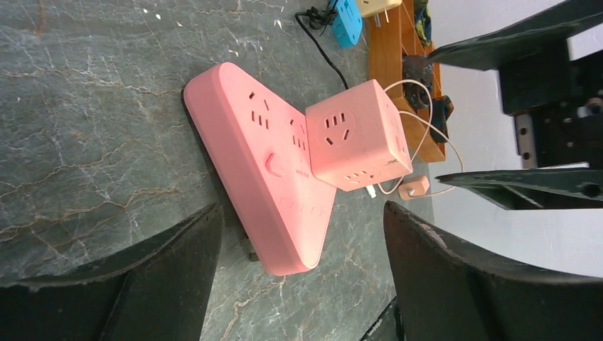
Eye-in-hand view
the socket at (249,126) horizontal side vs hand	Left.
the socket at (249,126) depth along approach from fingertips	0.05 m.
